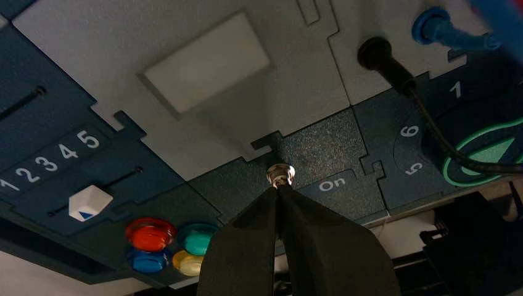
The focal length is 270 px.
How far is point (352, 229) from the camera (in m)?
0.085
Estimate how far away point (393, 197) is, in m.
0.176
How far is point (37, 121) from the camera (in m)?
0.117
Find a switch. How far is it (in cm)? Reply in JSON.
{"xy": [91, 200], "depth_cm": 14.0}
